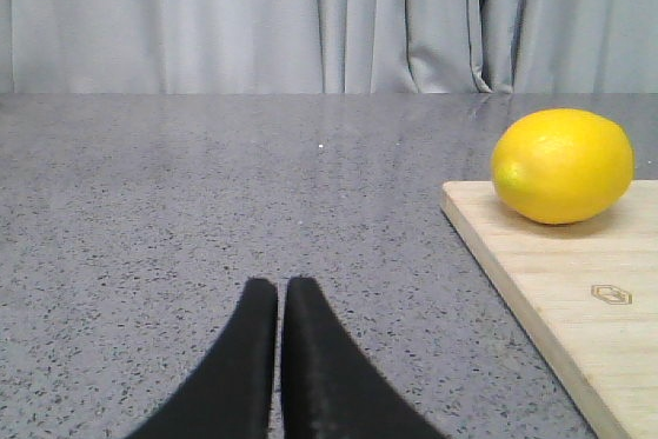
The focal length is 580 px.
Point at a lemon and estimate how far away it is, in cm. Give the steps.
Pixel: (563, 165)
Endpoints: (563, 108), (563, 224)
Size in the image = 224 - 108 = 116 px
Physical size: about 6.5 cm
Depth = focal length * physical size / size in the image = 580 * 6.5 / 116 = 32.5 cm
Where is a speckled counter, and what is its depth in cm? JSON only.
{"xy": [140, 213], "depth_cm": 39.1}
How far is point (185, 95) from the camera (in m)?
0.70
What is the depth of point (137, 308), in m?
0.29
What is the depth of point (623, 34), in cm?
72.6
